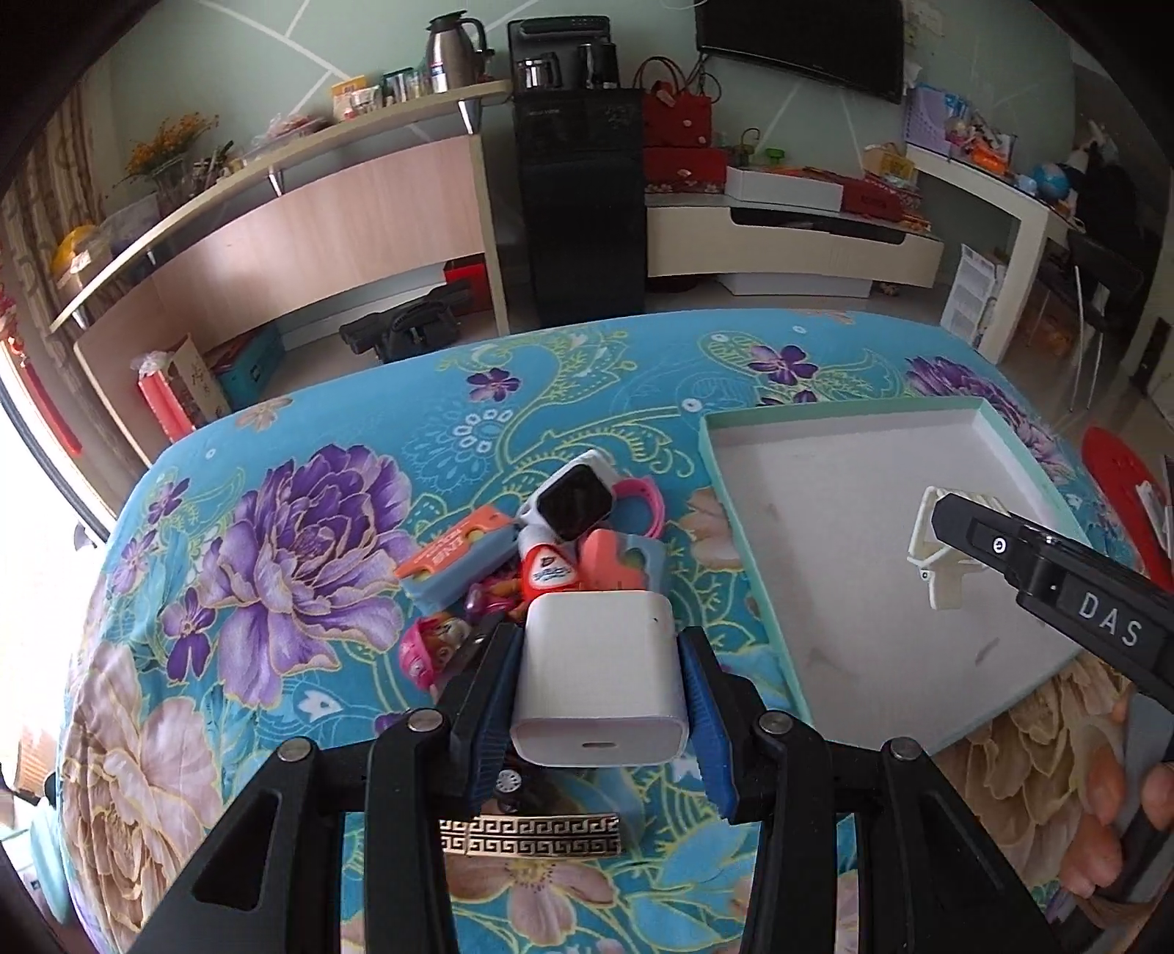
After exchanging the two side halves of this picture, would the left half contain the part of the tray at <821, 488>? yes
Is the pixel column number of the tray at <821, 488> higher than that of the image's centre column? yes
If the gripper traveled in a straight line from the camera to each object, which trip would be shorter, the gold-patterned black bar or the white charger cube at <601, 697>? the white charger cube
